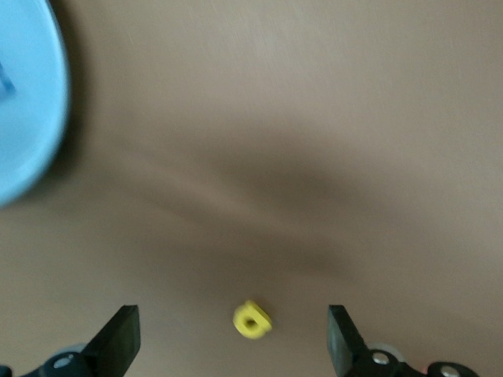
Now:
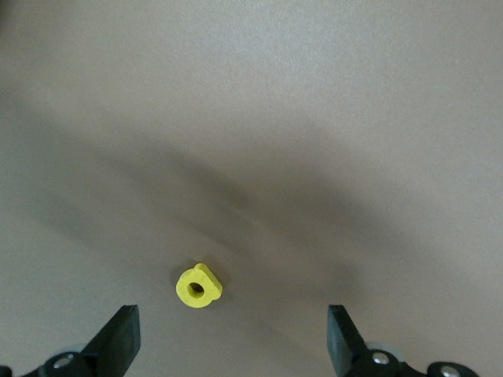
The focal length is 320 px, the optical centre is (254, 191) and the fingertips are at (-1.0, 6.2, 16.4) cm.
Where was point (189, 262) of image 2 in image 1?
[241, 301]
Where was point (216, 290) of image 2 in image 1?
[266, 322]
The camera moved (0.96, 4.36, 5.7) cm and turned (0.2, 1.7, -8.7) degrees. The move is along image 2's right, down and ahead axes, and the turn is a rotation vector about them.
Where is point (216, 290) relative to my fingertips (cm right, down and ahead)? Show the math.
In image 1: (266, 322)
Lens distortion: small
Corrected for the turn = (266, 322) rotated by (-0.2, -1.7, 8.7) degrees = (236, 323)
Disparity in y = 323 - 290 = 33 px
Pixels from centre = 323 - 191 = 132 px
Depth = (focal length * move down - pixels from centre * move ahead) / disparity = (320 * 4.36 - 132 * 5.7) / 33 = (1395.2 - 752.4) / 33 = 642.8 / 33 = 19.5 cm
Right of the camera = (x - centre x) * depth / focal length = (216 - 254) * 19.5 / 320 = -2.3 cm
Down from the camera = (y - centre y) * depth / focal length = (290 - 191) * 19.5 / 320 = 6.0 cm
From the fingertips = (right, down, depth) - fingertips = (-2.3, 6.0, 19.5) - (-1.0, 6.2, 16.4) = (-1.3, -0.2, 3.1) cm
If I closed now, would that point be between the fingertips? no
